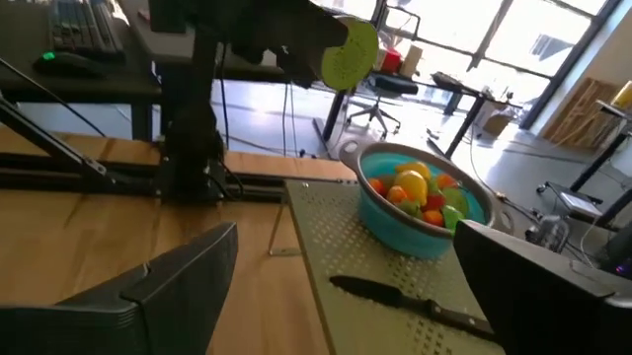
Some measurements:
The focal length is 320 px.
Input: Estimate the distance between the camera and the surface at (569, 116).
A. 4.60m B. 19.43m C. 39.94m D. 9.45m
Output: A.
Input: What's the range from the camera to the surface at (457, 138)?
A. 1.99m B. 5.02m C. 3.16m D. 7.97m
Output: C.
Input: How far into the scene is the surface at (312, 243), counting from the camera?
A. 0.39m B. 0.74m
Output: A.
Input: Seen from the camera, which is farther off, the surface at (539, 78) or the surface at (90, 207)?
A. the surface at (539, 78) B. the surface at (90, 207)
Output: A.
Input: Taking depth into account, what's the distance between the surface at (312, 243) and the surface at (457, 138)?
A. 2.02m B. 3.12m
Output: B.
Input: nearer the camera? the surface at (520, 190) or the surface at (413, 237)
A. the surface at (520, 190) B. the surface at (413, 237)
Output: B.
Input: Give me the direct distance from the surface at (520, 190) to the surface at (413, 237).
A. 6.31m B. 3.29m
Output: B.
